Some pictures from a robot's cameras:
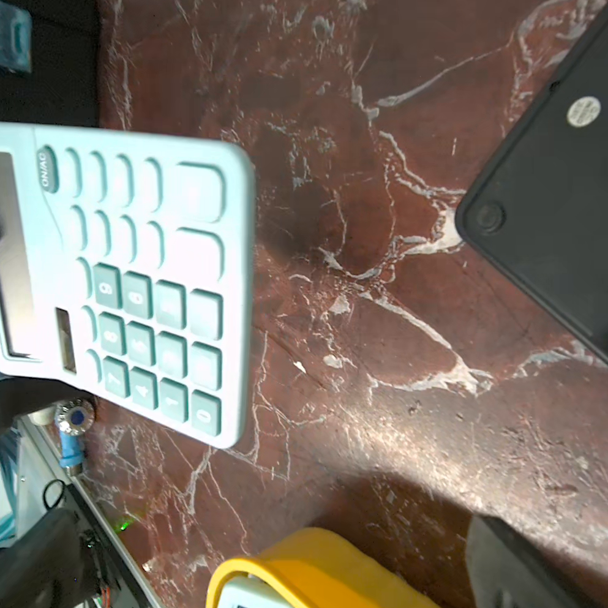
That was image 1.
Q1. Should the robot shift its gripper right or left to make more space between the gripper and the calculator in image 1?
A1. right

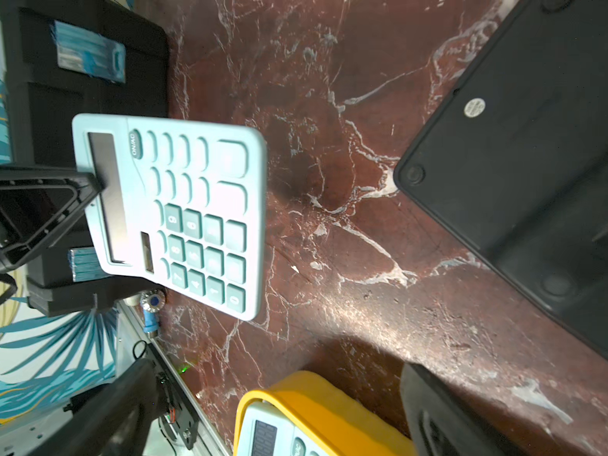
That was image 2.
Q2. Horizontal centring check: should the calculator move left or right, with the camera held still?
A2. right

